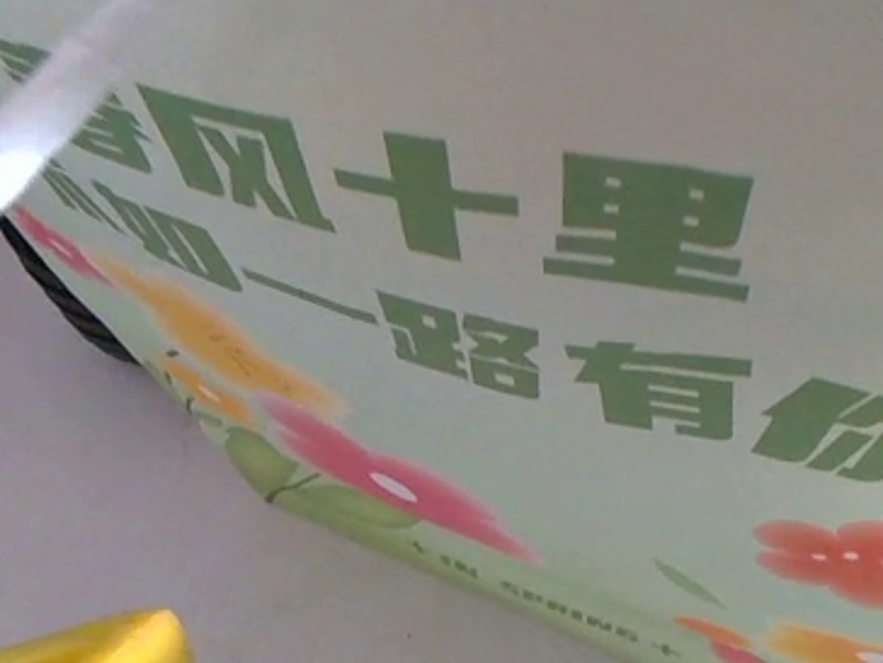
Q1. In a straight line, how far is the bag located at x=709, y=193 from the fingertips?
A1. The fingertips are 0.048 m from the bag located at x=709, y=193.

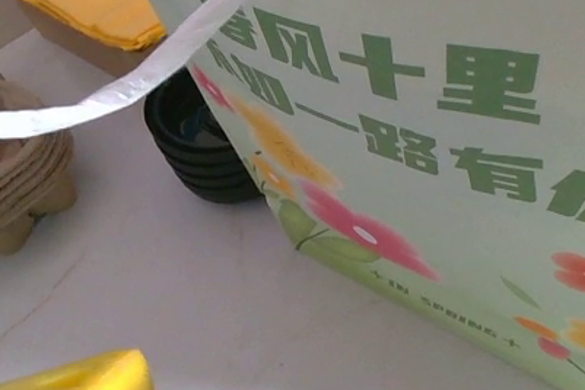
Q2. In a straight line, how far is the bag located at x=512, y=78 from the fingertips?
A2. The fingertips are 0.061 m from the bag located at x=512, y=78.

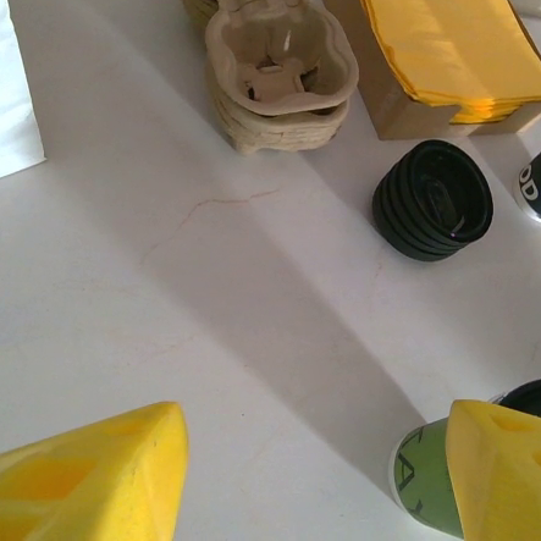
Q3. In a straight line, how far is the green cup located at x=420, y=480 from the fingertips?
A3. The fingertips are 0.234 m from the green cup located at x=420, y=480.

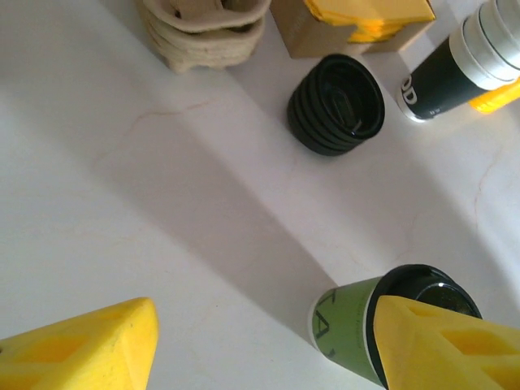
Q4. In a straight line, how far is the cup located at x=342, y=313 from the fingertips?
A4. The fingertips are 0.158 m from the cup located at x=342, y=313.

